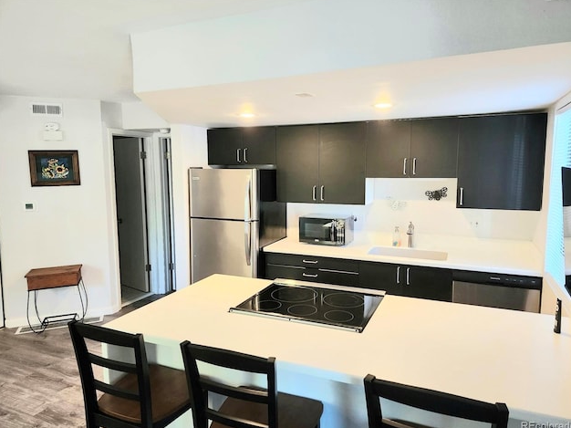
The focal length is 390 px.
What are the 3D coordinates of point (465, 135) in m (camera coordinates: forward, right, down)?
(3.39, 1.57, -0.68)

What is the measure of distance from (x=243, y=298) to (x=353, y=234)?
6.99 ft

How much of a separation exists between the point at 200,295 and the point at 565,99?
8.86 feet

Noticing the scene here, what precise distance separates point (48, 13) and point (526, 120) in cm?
337

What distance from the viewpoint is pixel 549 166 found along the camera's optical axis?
300 centimetres

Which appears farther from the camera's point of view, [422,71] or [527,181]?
[527,181]

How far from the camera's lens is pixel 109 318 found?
14.7 feet

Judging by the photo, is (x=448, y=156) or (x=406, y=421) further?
(x=448, y=156)

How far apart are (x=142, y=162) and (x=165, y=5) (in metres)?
3.41

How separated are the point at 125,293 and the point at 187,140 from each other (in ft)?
7.93

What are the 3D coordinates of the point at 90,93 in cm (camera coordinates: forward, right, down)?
(388, -192, -119)

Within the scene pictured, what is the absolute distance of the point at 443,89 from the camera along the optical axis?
7.70 feet

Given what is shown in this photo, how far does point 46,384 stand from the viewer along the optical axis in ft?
10.1

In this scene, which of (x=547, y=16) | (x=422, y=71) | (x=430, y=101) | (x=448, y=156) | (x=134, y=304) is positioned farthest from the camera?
(x=134, y=304)

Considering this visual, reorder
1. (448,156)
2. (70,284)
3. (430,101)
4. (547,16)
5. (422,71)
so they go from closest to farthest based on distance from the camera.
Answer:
(547,16)
(422,71)
(430,101)
(448,156)
(70,284)

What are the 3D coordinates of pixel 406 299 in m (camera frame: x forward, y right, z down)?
(2.26, 0.70, 0.50)

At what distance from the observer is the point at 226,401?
1.74 metres

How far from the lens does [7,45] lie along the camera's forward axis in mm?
2404

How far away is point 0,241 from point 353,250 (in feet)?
11.8

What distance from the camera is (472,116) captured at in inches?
132

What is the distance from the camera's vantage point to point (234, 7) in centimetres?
194

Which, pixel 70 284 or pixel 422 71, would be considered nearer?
pixel 422 71

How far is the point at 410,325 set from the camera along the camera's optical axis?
1894 mm
